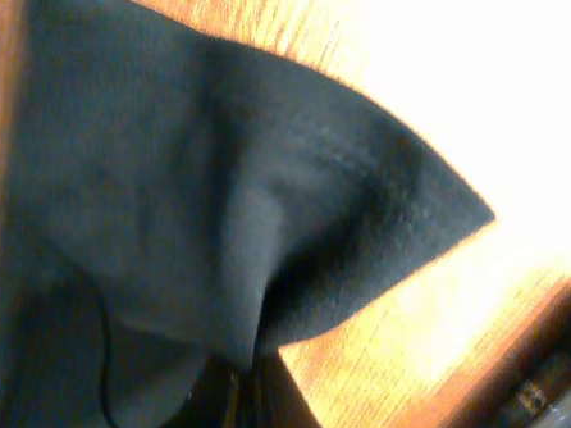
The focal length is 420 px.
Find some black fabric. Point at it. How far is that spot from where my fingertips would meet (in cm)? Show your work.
Where the fingertips would meet: at (242, 361), depth ≈ 9.5 cm
Black fabric: at (223, 191), depth ≈ 12.9 cm
Forward = object depth - fingertip depth = 12.9 - 9.5 = 3.4 cm
Right of the fingertips ≈ -0.6 cm
Down from the fingertips ≈ -4.0 cm
Total distance = sqrt(forward^2 + right^2 + down^2) = sqrt(3.4^2 + (-0.6)^2 + (-4.0)^2) = 5.3 cm
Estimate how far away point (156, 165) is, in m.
0.13
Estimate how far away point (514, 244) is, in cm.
13.6
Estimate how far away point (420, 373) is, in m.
0.16
